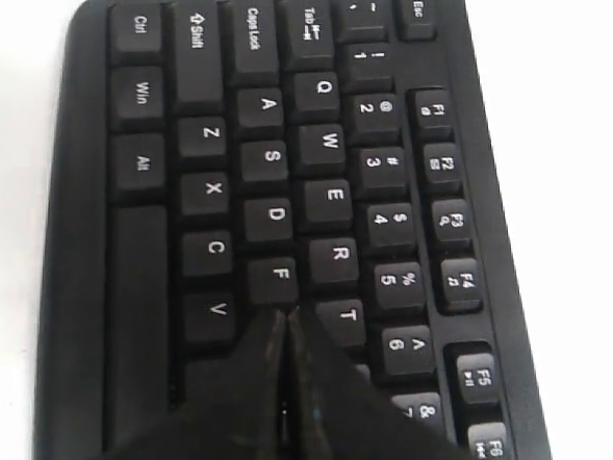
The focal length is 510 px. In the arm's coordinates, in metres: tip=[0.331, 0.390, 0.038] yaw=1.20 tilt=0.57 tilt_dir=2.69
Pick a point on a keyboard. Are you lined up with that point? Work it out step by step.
Keyboard: pixel (269, 156)
Going straight down, the gripper lands at: (276, 365)
Error right in the image ~ -0.004 m
Error up in the image ~ 0.065 m
Image right, in the arm's axes = (cos(yaw), sin(yaw)) = (cos(1.20), sin(1.20)) = (0.362, 0.932)
Image up, in the arm's axes = (-sin(yaw), cos(yaw)) = (-0.932, 0.362)
Move = error right * image right + error up * image up = -0.004 * (0.362, 0.932) + 0.065 * (-0.932, 0.362) = (-0.062, 0.020) m
New position = tip + move = (0.331, 0.390) + (-0.062, 0.020) = (0.269, 0.410) m
Distance to move = sqrt((-0.062)**2 + 0.020**2) = 0.065 m
Lined up (within 0.02 m)? 0.065 >= 0.02, so no
